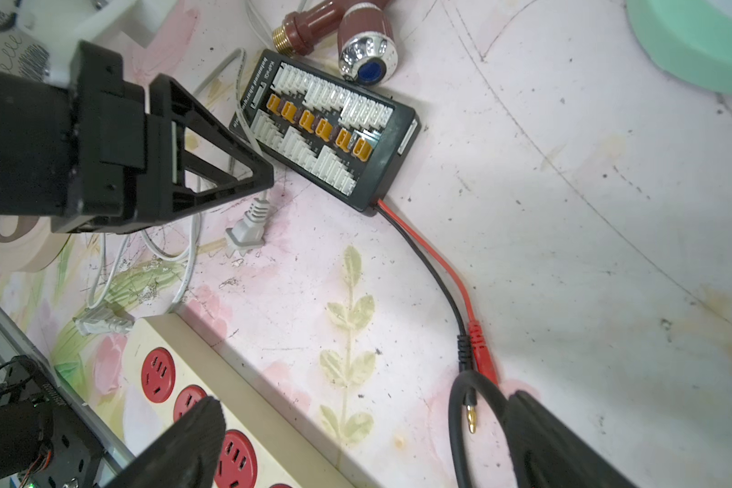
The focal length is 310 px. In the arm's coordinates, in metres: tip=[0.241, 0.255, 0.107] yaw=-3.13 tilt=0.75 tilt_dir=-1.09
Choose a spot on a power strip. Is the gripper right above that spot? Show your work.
Power strip: pixel (275, 476)
Where the gripper would land: (426, 357)
Gap right in the picture ≈ -0.087 m
Gap up in the picture ≈ -0.065 m
Picture right, in the arm's axes = (cos(yaw), sin(yaw)) = (cos(-3.13), sin(-3.13)) = (-1.000, -0.012)
Picture up, in the arm's axes = (-sin(yaw), cos(yaw)) = (0.012, -1.000)
Move = gap right * picture right + gap up * picture up = -0.087 * (-1.000, -0.012) + (-0.065) * (0.012, -1.000) = (0.086, 0.066) m
Goal = tip + move = (0.241, 0.255) + (0.086, 0.066) = (0.327, 0.321) m
Distance to move = sqrt(0.086^2 + 0.066^2) = 0.108 m
Lined up (within 0.02 m)? 0.108 >= 0.02, so no
